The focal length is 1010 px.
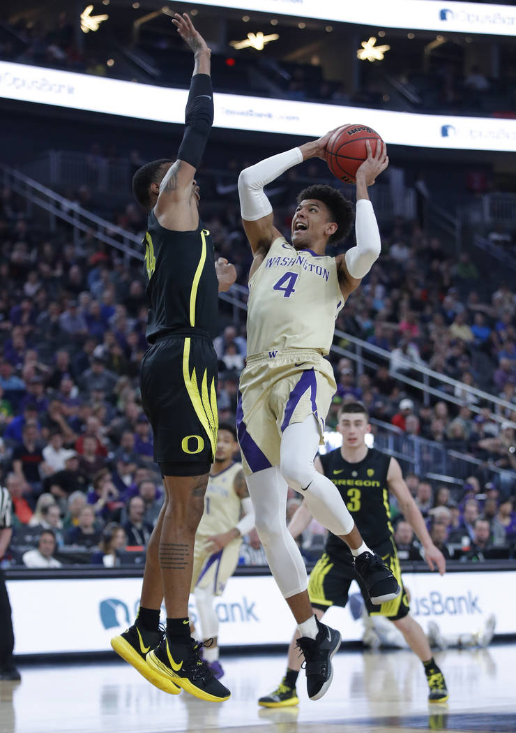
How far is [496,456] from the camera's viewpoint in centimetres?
1600

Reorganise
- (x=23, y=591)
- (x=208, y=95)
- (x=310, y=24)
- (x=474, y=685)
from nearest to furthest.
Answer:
1. (x=208, y=95)
2. (x=474, y=685)
3. (x=23, y=591)
4. (x=310, y=24)

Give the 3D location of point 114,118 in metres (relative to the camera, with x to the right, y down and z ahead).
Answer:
(-2.82, -4.85, 19.81)

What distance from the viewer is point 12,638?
28.2 feet

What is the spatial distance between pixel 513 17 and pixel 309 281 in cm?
1955

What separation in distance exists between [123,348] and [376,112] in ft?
30.3

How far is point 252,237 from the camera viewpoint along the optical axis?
5949mm

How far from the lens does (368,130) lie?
5.81 metres

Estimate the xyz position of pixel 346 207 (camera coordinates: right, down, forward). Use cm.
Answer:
(52, -94, 599)

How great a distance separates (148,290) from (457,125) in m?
18.8

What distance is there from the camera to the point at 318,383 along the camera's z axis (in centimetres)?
548

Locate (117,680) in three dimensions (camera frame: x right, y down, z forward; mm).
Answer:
(-1217, 2716, 8766)

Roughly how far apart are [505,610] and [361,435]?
519 centimetres

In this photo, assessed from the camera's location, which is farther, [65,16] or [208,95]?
[65,16]

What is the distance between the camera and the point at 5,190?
19797 millimetres

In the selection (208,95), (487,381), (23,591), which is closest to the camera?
(208,95)

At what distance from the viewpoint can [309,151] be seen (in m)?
5.69

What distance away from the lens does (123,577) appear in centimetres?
1030

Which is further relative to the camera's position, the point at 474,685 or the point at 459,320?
the point at 459,320

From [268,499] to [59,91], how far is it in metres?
15.2

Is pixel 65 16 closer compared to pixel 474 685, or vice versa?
pixel 474 685

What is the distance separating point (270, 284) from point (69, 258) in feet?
42.7

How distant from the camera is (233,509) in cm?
943
